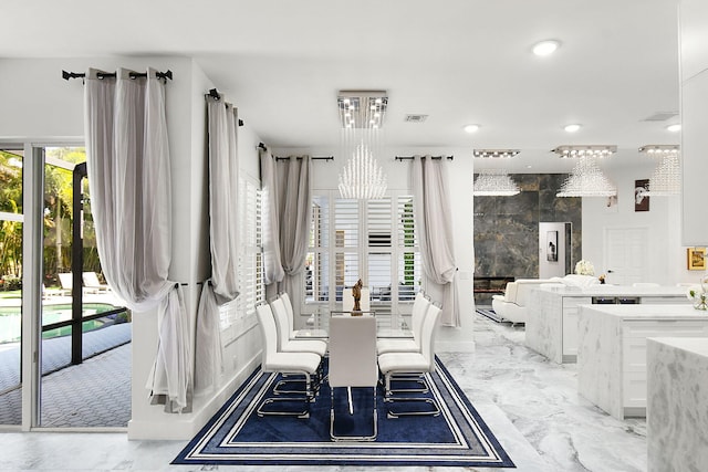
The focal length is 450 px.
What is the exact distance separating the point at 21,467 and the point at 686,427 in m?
3.84

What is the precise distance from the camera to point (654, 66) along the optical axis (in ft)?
11.4

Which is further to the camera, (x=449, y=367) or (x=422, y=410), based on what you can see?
(x=449, y=367)

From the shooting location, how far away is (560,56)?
10.8ft

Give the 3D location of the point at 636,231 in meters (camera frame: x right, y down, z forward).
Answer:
(5.49, -0.09, 8.77)

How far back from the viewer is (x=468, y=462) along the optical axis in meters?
2.91

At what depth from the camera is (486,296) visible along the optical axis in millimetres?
10289

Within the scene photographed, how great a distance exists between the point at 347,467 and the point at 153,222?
6.85 feet

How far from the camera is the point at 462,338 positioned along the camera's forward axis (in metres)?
6.09

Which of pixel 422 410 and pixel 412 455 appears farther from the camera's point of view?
pixel 422 410

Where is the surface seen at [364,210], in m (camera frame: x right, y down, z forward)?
(0.14, -0.34, 6.11)

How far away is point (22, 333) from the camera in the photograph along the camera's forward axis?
11.3 feet

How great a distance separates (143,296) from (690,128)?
3372 millimetres

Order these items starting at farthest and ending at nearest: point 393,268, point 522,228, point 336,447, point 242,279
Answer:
point 522,228, point 393,268, point 242,279, point 336,447

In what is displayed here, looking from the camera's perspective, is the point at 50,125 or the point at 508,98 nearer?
the point at 50,125

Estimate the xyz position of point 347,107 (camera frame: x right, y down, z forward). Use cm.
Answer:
(-6, -121, 426)

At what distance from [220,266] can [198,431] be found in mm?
1235

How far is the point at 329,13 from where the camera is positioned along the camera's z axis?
2.67 metres

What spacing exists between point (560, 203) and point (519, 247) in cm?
127

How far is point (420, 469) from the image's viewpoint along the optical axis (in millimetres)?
2848

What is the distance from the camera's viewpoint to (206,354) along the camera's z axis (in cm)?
338

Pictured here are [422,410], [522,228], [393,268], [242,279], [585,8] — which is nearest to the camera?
[585,8]

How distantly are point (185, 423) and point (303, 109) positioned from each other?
300 centimetres
